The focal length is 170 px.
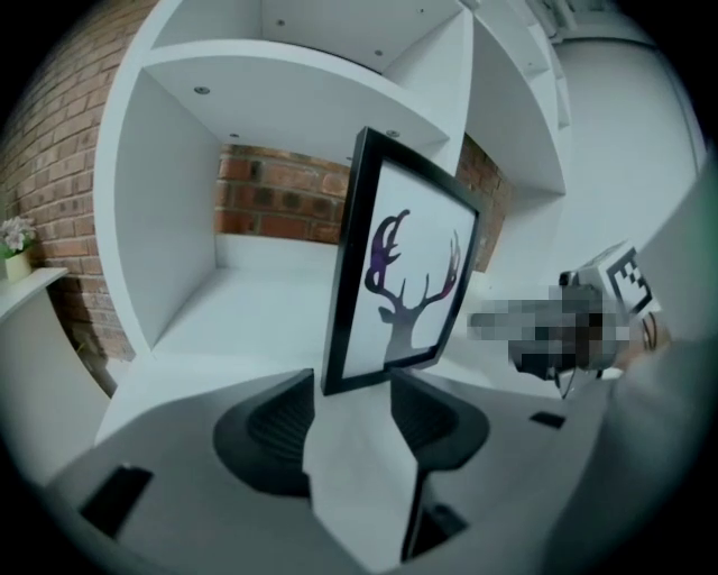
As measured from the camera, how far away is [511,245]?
0.565m

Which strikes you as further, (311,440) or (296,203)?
(296,203)

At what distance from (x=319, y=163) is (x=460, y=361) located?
0.479 metres

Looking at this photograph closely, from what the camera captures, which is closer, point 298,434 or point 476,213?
point 298,434

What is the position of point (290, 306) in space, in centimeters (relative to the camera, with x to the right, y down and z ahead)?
(-9.7, 2.6, 23.3)

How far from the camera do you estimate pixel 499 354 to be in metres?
0.243

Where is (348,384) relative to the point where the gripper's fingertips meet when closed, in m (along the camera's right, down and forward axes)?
(-0.016, 0.035, 0.032)

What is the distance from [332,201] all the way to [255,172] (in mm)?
191

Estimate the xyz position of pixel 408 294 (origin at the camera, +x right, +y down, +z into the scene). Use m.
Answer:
(0.044, 0.006, 0.142)

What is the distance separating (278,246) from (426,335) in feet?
0.999

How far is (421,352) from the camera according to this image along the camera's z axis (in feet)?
0.590

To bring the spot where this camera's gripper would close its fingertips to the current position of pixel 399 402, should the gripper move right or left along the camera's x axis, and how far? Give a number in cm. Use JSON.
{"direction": "right", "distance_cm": 2.0}

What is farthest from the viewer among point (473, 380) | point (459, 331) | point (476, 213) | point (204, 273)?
point (459, 331)

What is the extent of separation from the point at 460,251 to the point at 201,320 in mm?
295

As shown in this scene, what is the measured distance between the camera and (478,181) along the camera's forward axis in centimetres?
53.4

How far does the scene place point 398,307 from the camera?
14.1cm

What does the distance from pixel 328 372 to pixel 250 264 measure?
28.6cm

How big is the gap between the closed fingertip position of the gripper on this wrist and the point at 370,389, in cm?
6.3

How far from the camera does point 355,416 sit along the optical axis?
124 millimetres

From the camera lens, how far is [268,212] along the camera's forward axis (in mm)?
344

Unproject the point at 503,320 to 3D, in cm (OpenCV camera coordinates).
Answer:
(13.4, 3.0, 12.7)

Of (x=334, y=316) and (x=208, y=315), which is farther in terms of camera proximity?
(x=208, y=315)

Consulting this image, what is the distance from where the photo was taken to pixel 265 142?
0.650 ft

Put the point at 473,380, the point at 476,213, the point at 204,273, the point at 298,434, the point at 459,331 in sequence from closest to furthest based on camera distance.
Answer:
the point at 298,434, the point at 476,213, the point at 473,380, the point at 204,273, the point at 459,331

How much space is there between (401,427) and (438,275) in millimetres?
128

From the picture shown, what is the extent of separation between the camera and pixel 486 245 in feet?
2.365

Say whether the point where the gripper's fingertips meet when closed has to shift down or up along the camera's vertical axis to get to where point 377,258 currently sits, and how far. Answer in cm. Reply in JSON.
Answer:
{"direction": "up", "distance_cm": 7.4}
